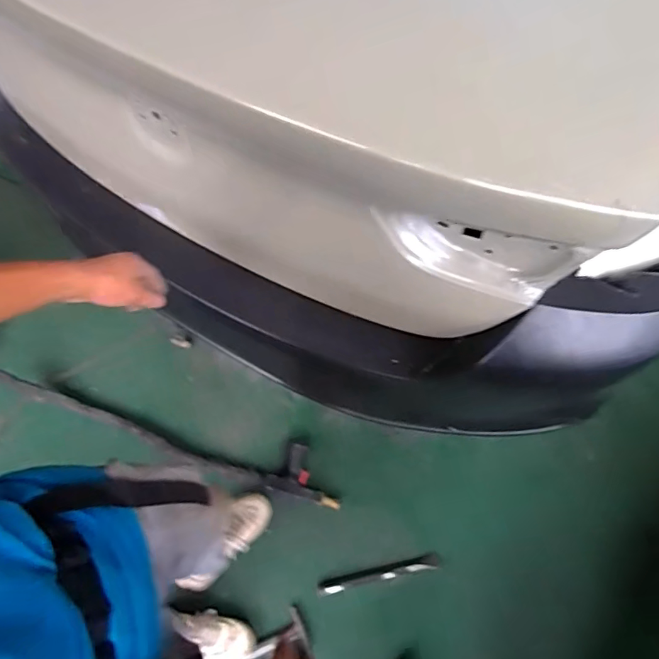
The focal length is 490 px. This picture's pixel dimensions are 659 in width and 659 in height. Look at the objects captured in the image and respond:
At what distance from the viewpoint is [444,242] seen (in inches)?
25.32

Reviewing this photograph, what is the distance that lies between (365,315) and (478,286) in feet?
0.659

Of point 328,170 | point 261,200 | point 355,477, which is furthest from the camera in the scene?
point 355,477

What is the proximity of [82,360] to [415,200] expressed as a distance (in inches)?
50.69

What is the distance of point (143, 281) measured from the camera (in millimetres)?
651

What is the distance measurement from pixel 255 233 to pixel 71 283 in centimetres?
29.0

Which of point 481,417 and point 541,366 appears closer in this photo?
point 541,366

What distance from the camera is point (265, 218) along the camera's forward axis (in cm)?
71.8

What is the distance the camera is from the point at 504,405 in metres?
0.863

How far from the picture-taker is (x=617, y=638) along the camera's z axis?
132.9 centimetres

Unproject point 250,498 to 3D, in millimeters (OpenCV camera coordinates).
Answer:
(-211, 450, 1313)

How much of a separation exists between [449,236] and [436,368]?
20.8cm

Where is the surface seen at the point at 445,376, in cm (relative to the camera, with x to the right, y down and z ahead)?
(17.4, 7.0, 73.7)

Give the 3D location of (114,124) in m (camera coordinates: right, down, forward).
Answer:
(-0.336, -0.320, 0.770)

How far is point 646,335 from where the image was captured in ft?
2.210

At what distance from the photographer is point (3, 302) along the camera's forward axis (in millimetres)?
469

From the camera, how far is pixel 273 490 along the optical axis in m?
1.330

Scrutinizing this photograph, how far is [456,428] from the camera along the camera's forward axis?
0.994 m

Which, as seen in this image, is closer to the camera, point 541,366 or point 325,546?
point 541,366

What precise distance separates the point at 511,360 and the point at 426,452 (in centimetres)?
74.3

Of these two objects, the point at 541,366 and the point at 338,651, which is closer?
the point at 541,366

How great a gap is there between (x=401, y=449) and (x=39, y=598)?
1.117m

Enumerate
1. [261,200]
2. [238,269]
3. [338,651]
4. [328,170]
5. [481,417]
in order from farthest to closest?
[338,651] → [481,417] → [238,269] → [261,200] → [328,170]
